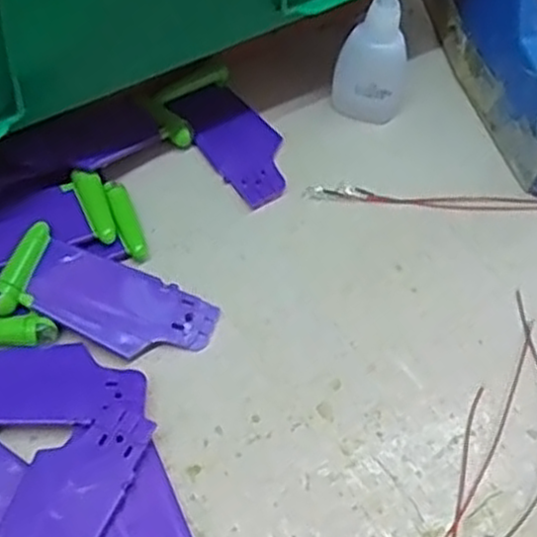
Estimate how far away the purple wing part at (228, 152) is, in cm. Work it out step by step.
Edges: (191, 92), (281, 194)
True span ≈ 7.0 cm
Span in pixels = √((281 - 191)² + (194 - 92)²) = 136 px
Focal length ≈ 750 px
Depth = focal length · true span / span in pixels = 750 · 7.0 / 136 = 38.6 cm
